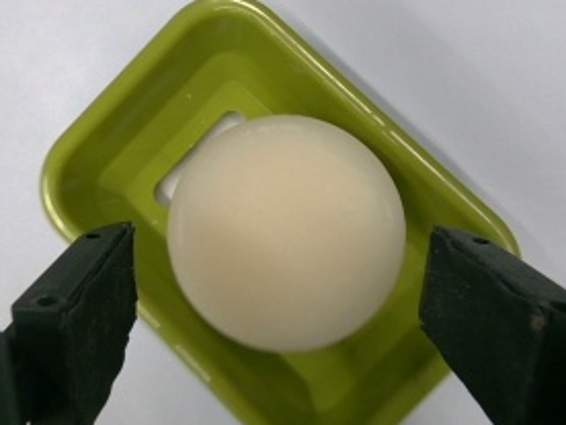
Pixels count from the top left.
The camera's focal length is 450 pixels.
Need the closer of the round cream soap bar at 286,228 and the green soap dish at 109,146 to the camera.
Answer:
round cream soap bar
Of point 257,358 and point 50,376, which sits deeper in the scene?
Answer:
point 257,358
Point 138,237 is less than 0.3 metres from camera, true? True or false?
Answer:
True.
What depth does the camera see point 17,76 at? Report lengths in m.
Answer:
0.164
If I'm looking through this camera, how far away is point 489,35? Report lengths in m.
Answer:
0.162
does point 548,35 sit further than 0.2 metres away from the lens
True or false?
Answer:
False.
Let me know the depth of point 421,226. Report lengths in m.
Answer:
0.142
